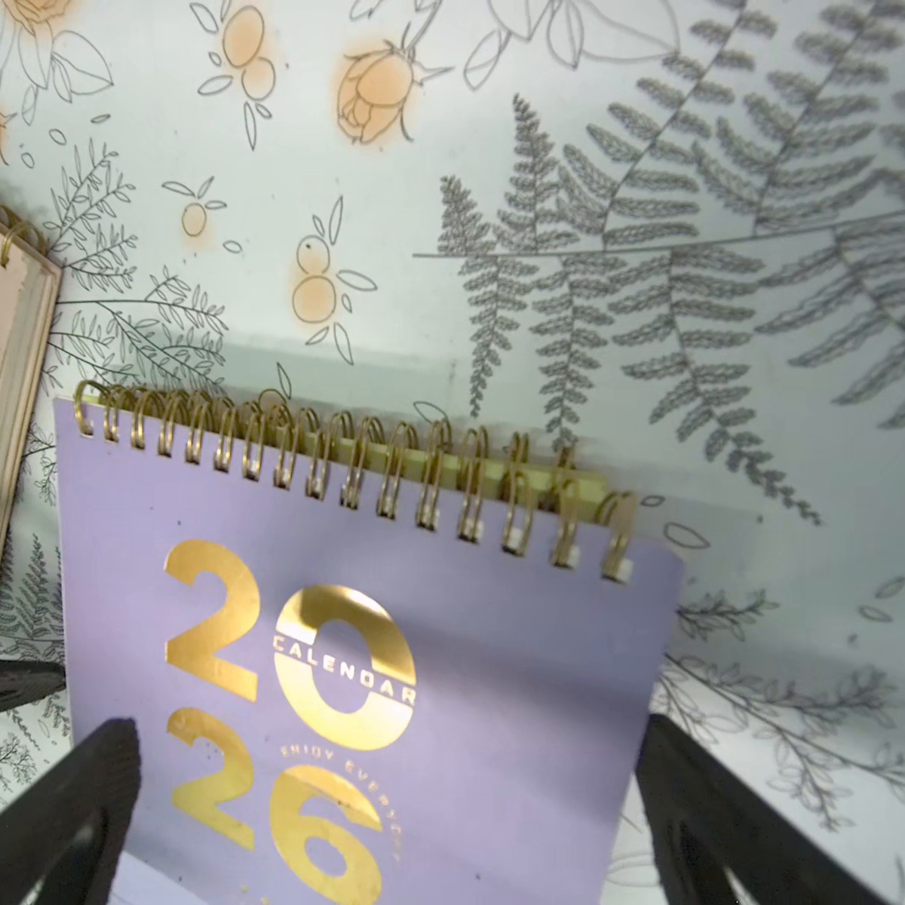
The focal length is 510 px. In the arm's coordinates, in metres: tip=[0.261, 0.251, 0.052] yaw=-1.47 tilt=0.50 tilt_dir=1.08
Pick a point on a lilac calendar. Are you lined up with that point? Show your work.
Lilac calendar: at (384, 689)
Where the gripper would land: (405, 706)
Gap right in the picture ~ -0.005 m
Gap up in the picture ~ 0.001 m
Picture right, in the arm's axes = (cos(yaw), sin(yaw)) = (cos(-1.47), sin(-1.47)) = (0.101, -0.995)
Picture up, in the arm's axes = (-sin(yaw), cos(yaw)) = (0.995, 0.101)
Move = gap right * picture right + gap up * picture up = -0.005 * (0.101, -0.995) + 0.001 * (0.995, 0.101) = (0.000, 0.005) m
Target = tip + move = (0.261, 0.251) + (0.000, 0.005) = (0.261, 0.256) m
Length of the move = sqrt(0.000**2 + 0.005**2) = 0.005 m
Lined up (within 0.02 m)? 0.005 < 0.02, so yes
